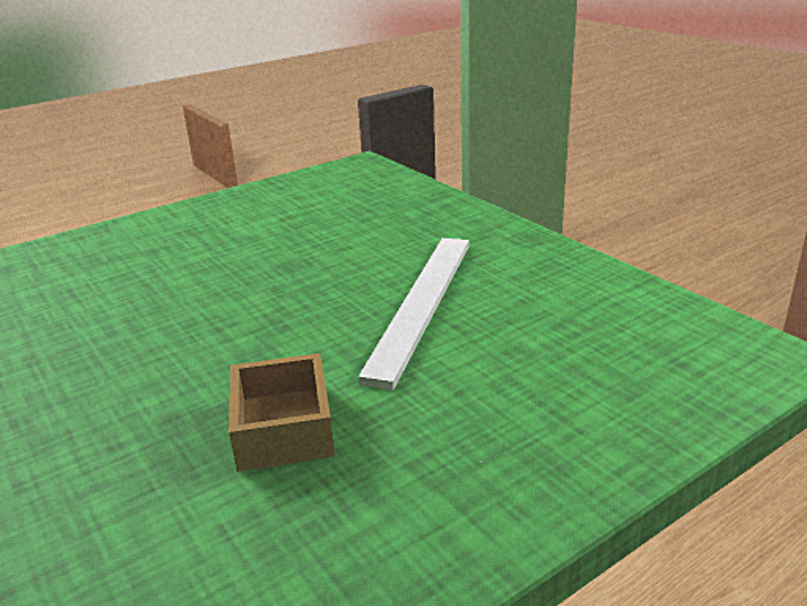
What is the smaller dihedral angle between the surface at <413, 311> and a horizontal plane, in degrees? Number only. 0
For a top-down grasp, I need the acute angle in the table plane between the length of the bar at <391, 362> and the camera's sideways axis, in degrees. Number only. 73
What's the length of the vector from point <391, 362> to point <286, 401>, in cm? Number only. 8
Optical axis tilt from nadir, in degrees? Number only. 60
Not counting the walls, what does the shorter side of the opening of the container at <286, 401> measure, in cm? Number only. 5
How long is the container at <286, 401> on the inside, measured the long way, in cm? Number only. 6
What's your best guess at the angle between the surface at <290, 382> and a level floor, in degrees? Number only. 90
